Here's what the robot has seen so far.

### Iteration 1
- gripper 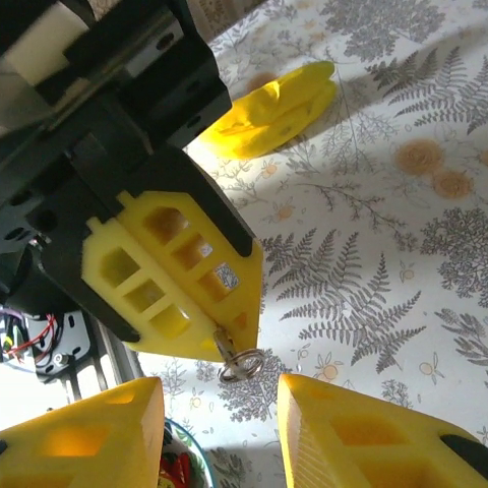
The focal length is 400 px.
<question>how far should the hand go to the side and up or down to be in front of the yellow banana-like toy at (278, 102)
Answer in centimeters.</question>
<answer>Right: 6.4 cm, up: 3.3 cm</answer>

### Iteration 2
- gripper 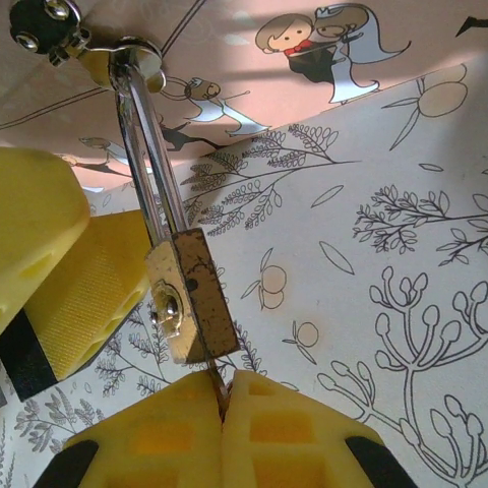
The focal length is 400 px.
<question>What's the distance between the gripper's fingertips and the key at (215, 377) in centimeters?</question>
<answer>About 1.2 cm</answer>

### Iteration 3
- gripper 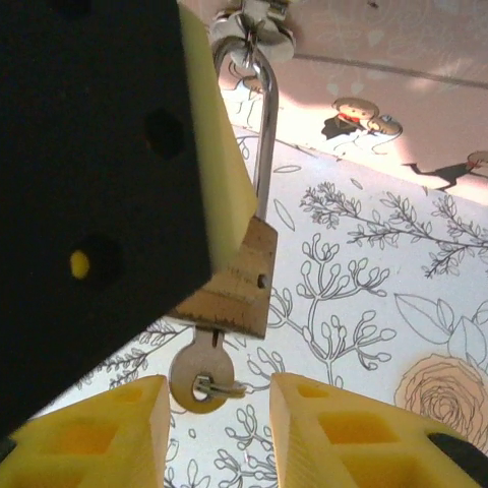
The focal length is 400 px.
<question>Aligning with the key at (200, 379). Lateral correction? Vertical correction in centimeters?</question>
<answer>Left: 0.4 cm, up: 1.0 cm</answer>

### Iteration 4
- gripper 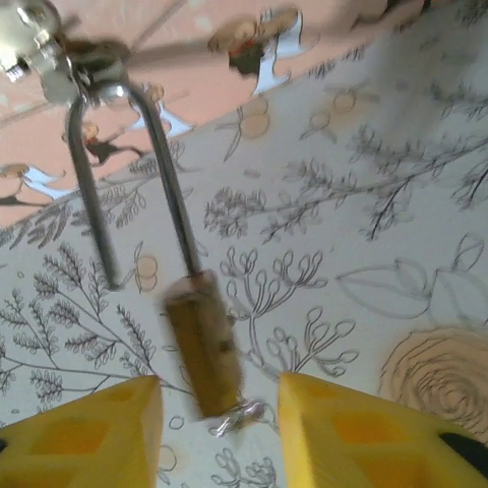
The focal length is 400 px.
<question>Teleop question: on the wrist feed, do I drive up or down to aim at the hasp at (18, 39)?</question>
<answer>Up</answer>
